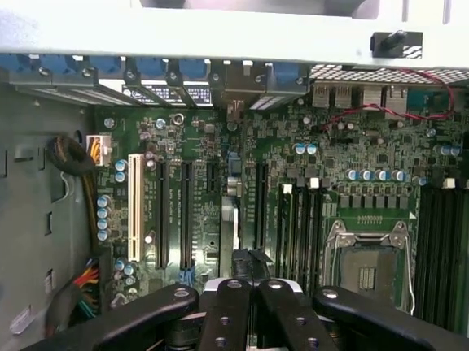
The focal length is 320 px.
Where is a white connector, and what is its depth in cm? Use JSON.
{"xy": [135, 160], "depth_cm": 25.2}
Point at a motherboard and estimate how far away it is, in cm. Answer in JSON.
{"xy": [322, 188], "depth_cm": 25.8}
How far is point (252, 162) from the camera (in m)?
0.27
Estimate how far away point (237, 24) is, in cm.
11.3
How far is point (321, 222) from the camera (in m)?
0.27
